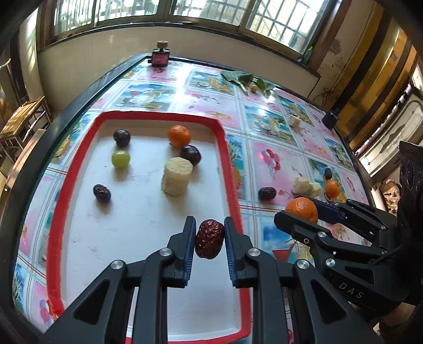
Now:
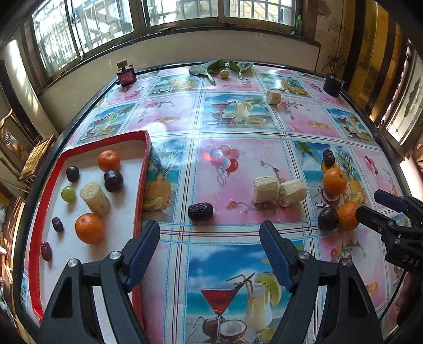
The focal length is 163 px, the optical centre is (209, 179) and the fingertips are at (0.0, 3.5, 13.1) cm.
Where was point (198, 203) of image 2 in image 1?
[267, 187]
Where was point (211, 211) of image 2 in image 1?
[275, 194]
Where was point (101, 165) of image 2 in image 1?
[174, 139]
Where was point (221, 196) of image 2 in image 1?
[274, 185]
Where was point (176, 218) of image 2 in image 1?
[248, 196]
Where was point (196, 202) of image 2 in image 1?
[263, 186]
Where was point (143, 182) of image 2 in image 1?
[228, 164]
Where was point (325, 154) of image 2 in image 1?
[327, 170]
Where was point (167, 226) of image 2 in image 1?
[243, 202]
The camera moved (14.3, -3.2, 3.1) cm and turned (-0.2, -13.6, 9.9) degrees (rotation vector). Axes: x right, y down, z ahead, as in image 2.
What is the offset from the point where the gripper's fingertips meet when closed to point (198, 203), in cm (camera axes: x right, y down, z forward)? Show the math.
Same point in image 1: (267, 187)
Lens distortion: small
Corrected for the turn = (267, 187) rotated by (0.2, 13.6, -9.9) degrees = (316, 172)
Parallax in x = 316 - 198 = 118 px
Pixels from centre = 316 - 209 = 107 px
Depth = (focal length * move right - pixels from centre * move ahead) / parallax = (163 * 14.3 - 107 * 3.1) / 118 = (2330.9 - 331.7) / 118 = 1999.2 / 118 = 16.9 cm
Right of the camera = (x - centre x) * depth / focal length = (198 - 209) * 16.9 / 163 = -1.1 cm
Down from the camera = (y - centre y) * depth / focal length = (203 - 179) * 16.9 / 163 = 2.5 cm
Offset = (right, down, depth) - fingertips = (-1.1, 2.5, 16.9) - (0.0, 3.5, 13.1) = (-1.1, -1.0, 3.8) cm
Between the fingers? no
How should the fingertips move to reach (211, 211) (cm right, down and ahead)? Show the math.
Same point in image 1: (275, 194)
Lens distortion: small
Corrected for the turn = (275, 194) rotated by (0.2, 13.6, -9.9) degrees = (328, 179)
Parallax in x = 328 - 211 = 117 px
Pixels from centre = 328 - 209 = 119 px
Depth = (focal length * move right - pixels from centre * move ahead) / parallax = (163 * 14.3 - 119 * 3.1) / 117 = (2330.9 - 368.9) / 117 = 1962 / 117 = 16.8 cm
Right of the camera = (x - centre x) * depth / focal length = (211 - 209) * 16.8 / 163 = 0.2 cm
Down from the camera = (y - centre y) * depth / focal length = (211 - 179) * 16.8 / 163 = 3.3 cm
Offset = (right, down, depth) - fingertips = (0.2, 3.3, 16.8) - (0.0, 3.5, 13.1) = (0.2, -0.2, 3.7) cm
Between the fingers? no
